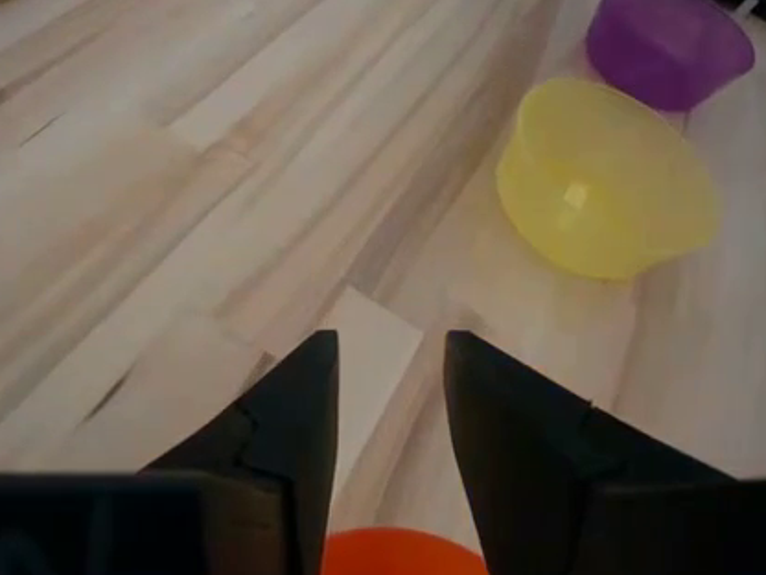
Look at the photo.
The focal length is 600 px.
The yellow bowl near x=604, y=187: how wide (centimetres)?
Somewhere near 11.3 cm.
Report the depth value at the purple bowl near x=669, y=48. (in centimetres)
Roughly 41.3 cm from the viewpoint.
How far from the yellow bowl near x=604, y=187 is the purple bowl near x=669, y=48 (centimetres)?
I get 13.4 cm.
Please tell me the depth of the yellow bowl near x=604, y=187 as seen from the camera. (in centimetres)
That's 36.2 cm.
